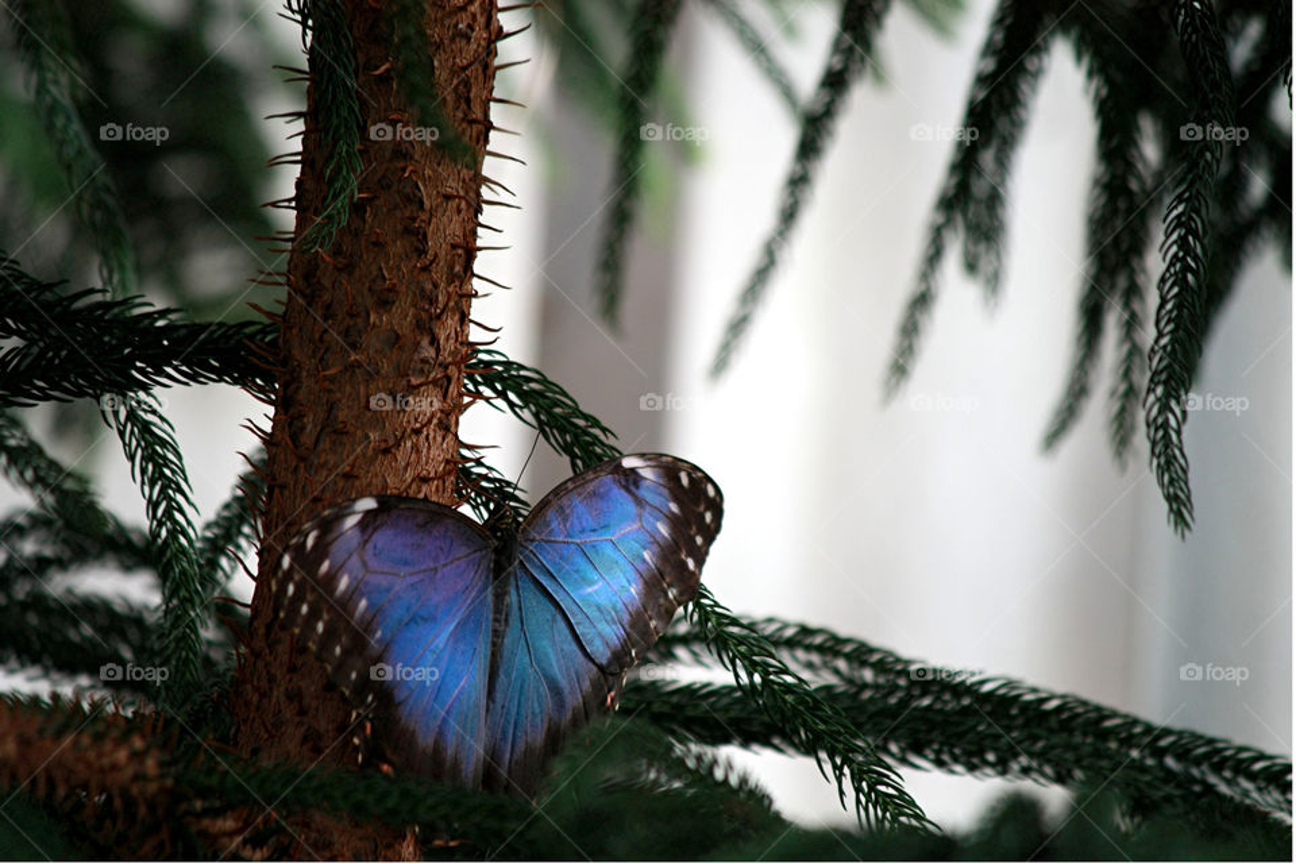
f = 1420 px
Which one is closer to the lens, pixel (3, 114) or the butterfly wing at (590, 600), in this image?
the butterfly wing at (590, 600)
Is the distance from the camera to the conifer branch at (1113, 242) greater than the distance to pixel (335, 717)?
yes
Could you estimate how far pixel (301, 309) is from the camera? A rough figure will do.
30 cm
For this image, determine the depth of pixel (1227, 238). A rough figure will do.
47 cm
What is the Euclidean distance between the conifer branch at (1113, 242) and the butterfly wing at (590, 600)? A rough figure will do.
24 cm
